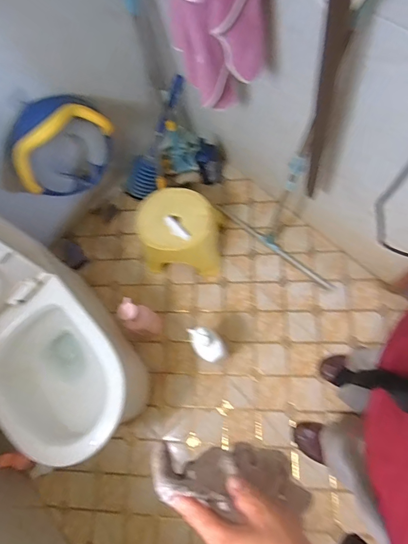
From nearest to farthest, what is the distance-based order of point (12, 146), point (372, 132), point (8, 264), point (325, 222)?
1. point (372, 132)
2. point (8, 264)
3. point (12, 146)
4. point (325, 222)

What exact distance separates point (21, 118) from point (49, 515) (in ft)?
4.00

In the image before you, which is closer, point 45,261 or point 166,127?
point 45,261

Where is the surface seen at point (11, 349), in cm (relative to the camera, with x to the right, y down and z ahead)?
(-56.7, 21.5, 112.9)

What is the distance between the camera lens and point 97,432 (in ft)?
3.15

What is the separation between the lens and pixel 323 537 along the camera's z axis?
1142mm

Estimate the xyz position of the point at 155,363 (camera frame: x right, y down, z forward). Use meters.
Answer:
(-0.170, 0.297, 1.335)

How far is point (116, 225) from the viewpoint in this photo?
1.52 metres

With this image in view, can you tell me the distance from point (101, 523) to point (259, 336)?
75.2 cm

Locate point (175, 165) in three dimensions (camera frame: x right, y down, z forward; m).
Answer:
(-0.118, -0.439, 1.517)

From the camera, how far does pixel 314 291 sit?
1346mm

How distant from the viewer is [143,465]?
4.206 feet

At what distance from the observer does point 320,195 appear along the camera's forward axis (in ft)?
3.81

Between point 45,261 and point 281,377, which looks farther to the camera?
point 281,377

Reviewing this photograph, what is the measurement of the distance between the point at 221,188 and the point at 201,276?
1.214 ft

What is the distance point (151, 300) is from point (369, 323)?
2.432 ft

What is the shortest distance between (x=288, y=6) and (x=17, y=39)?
0.65m

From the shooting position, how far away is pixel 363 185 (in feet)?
3.27

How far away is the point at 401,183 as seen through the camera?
87.9cm

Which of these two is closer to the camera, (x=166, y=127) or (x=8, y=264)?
(x=8, y=264)

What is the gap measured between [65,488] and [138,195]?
3.314 feet

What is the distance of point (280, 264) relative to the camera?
137.7cm

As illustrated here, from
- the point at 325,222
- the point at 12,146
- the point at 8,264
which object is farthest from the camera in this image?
the point at 325,222
